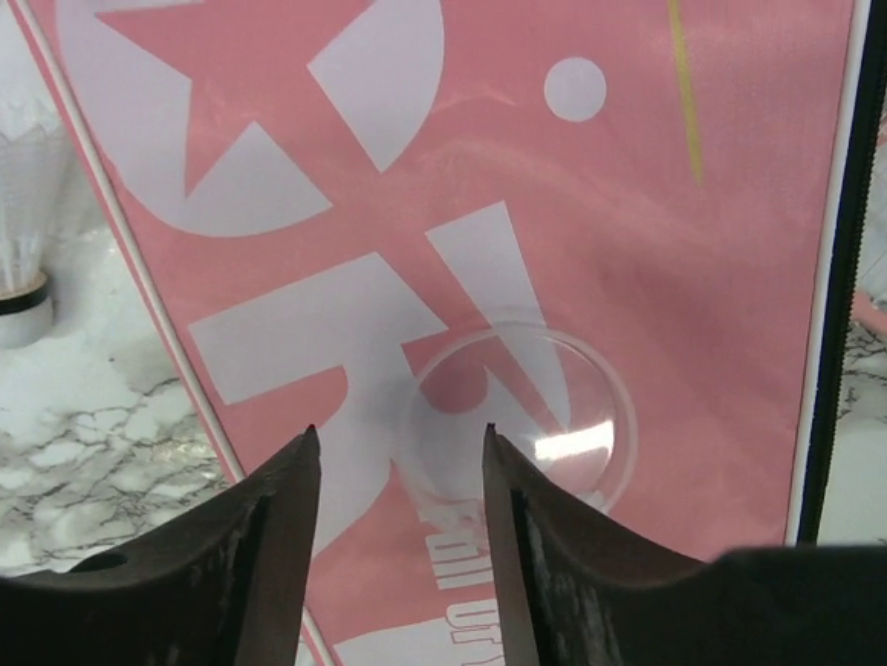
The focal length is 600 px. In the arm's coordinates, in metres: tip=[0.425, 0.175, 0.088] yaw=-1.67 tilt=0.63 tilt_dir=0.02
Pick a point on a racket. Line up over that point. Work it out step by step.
Racket: pixel (886, 268)
Where the gripper would land: (412, 414)
Error right in the picture ≈ 0.152 m
Error up in the picture ≈ 0.039 m
Picture right, in the arm's axes = (cos(yaw), sin(yaw)) = (cos(-1.67), sin(-1.67)) = (-0.099, -0.995)
Picture up, in the arm's axes = (-sin(yaw), cos(yaw)) = (0.995, -0.099)
Move = error right × picture right + error up × picture up = 0.152 × (-0.099, -0.995) + 0.039 × (0.995, -0.099) = (0.024, -0.155) m
Target = tip + move = (0.425, 0.175) + (0.024, -0.155) = (0.449, 0.020) m
Distance to move = √(0.024² + (-0.155)²) = 0.157 m
Lined up already (within 0.02 m)? 0.157 ≥ 0.02, so no
